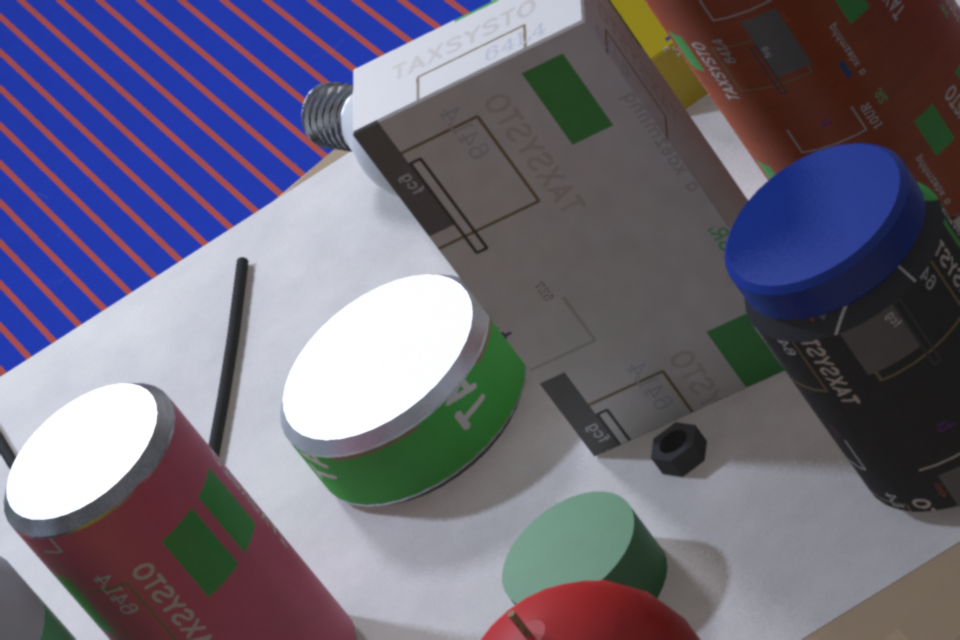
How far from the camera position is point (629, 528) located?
1428mm

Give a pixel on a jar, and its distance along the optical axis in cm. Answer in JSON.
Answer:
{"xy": [862, 312], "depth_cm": 133.2}

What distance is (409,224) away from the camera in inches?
65.57

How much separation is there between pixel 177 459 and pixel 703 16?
222mm

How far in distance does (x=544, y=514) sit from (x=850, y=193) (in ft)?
0.58

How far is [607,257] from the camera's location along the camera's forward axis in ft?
4.75

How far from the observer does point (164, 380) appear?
1.68 metres

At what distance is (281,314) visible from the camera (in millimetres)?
1669

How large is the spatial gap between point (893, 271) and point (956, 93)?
15.3 centimetres

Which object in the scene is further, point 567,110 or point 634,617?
point 567,110

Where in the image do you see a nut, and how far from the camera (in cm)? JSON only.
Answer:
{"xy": [679, 449], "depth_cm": 146.7}

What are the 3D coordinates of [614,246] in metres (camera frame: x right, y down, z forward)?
(0.044, -0.024, 1.446)

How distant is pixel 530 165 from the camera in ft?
4.68

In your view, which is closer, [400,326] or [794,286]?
[794,286]

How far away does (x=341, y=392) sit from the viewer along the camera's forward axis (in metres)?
1.55

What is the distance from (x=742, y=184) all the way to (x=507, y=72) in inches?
7.45

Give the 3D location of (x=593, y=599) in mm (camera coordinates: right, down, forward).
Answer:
(34, 84, 1333)

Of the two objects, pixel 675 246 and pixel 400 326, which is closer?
pixel 675 246

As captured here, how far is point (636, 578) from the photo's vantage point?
56.11 inches
